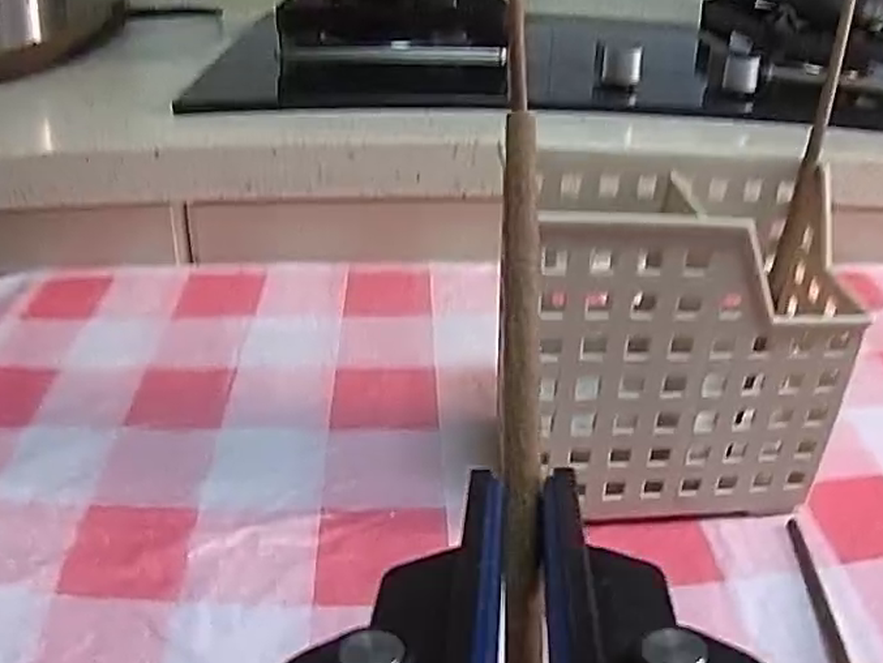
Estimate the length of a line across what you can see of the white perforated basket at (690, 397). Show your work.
True size ~ 15.9 cm
Opposite edges: (702, 158), (702, 514)
Size in the image = 514 - 158 = 356 px
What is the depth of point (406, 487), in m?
0.361
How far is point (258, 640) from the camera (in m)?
0.276
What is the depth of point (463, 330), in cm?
48.9
